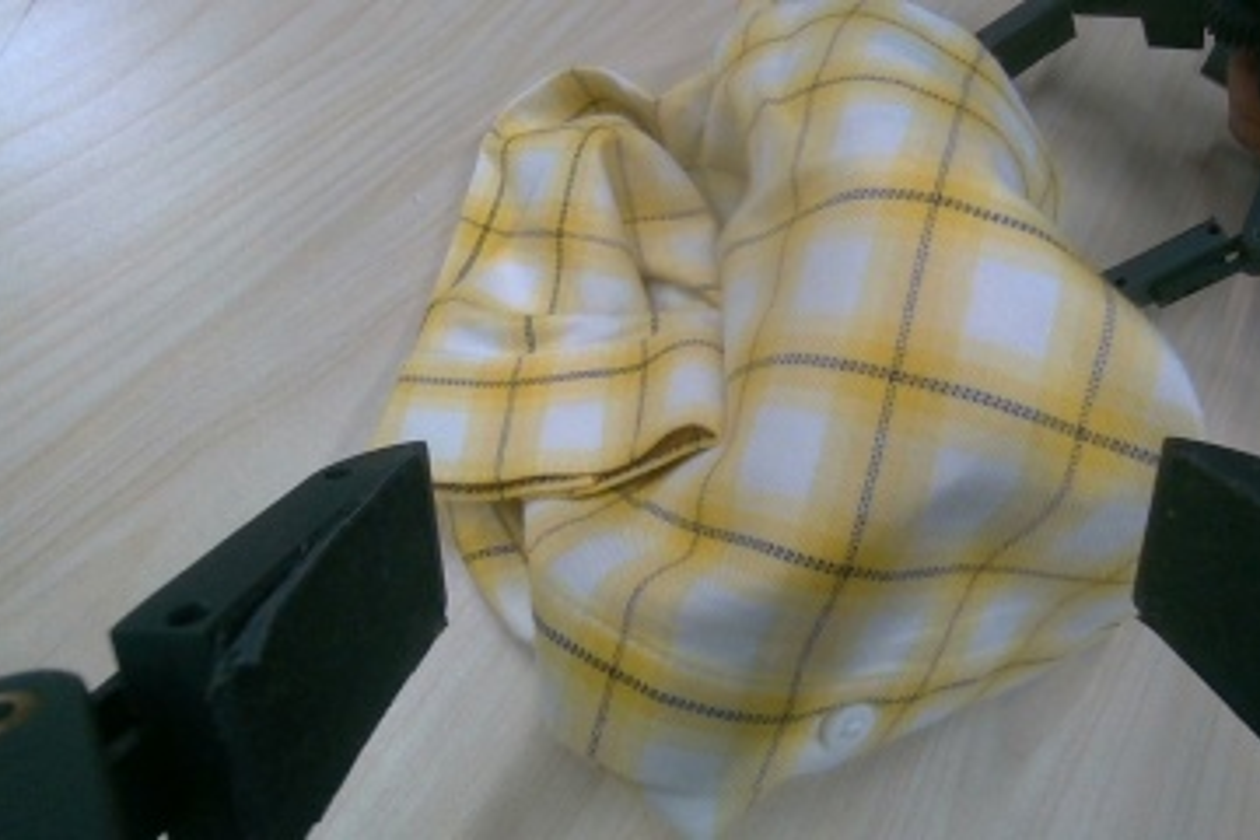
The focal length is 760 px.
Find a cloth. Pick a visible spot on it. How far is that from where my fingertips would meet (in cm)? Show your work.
Where the fingertips would meet: at (779, 470), depth ≈ 11.4 cm
Cloth: at (796, 400), depth ≈ 11.7 cm
Ahead = object depth − fingertip depth = 11.7 − 11.4 = 0.3 cm
Right of the fingertips ≈ 0.3 cm
Down from the fingertips ≈ -1.1 cm
Distance = √(ahead² + right² + down²) = √(0.3² + 0.3² + (-1.1)²) = 1.2 cm
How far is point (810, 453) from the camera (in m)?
0.11
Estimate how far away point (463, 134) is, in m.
0.23
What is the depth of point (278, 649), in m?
0.06
